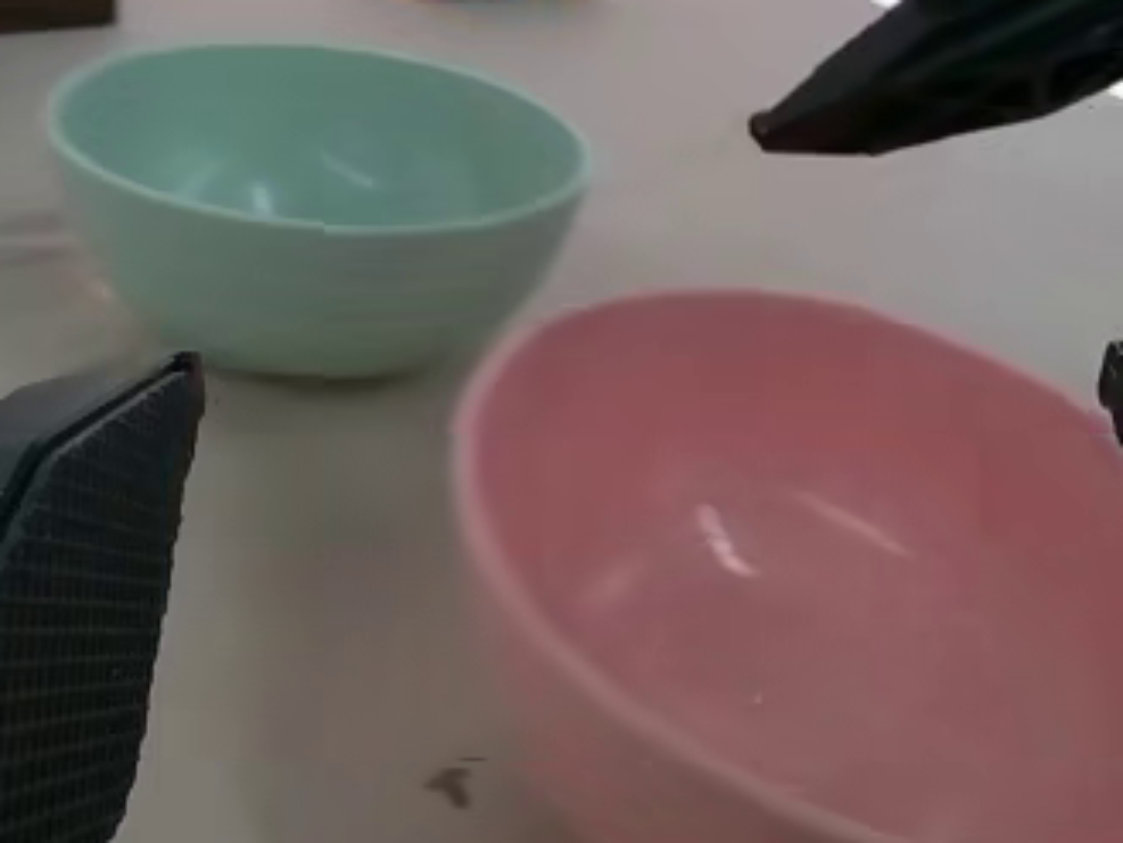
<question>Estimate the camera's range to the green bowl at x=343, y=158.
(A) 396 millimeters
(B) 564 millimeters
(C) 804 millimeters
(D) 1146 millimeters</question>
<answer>A</answer>
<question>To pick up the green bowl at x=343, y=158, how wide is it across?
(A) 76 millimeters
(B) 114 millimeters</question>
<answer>B</answer>
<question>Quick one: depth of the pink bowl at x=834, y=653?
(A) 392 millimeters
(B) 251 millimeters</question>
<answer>B</answer>
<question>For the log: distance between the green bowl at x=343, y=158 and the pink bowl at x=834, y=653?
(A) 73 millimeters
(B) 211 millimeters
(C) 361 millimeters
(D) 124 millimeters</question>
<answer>B</answer>
